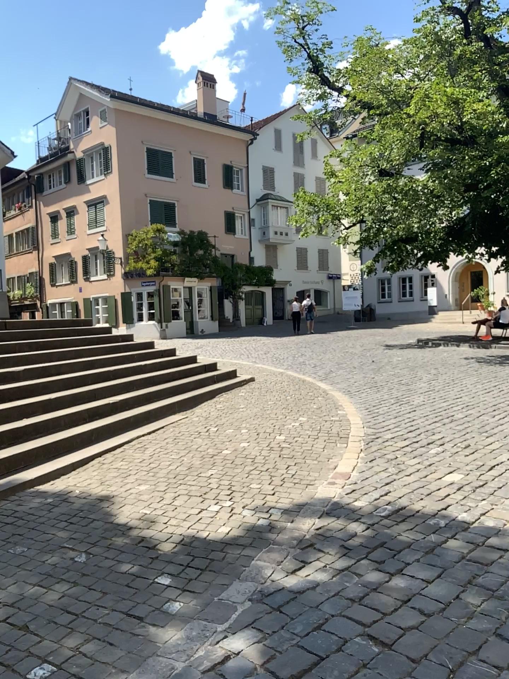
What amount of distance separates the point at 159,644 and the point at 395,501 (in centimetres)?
220

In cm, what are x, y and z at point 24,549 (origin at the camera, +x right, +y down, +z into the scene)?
(-143, 131, 351)

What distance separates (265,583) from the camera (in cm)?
306

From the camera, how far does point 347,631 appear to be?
2.58 meters

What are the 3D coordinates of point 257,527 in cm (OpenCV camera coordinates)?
(1, 128, 381)

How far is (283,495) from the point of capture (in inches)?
173

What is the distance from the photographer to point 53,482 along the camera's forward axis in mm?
4684

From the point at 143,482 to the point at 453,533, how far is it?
2.44m

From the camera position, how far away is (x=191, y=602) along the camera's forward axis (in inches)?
114

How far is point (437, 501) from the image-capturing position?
4.15 meters

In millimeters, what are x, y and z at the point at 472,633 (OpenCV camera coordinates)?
(962, 1317, 2521)

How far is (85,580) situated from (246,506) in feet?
4.54

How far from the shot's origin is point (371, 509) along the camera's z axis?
4.05 meters

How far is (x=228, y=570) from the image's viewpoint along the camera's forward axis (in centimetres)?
322

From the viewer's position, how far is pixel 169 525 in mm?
3871
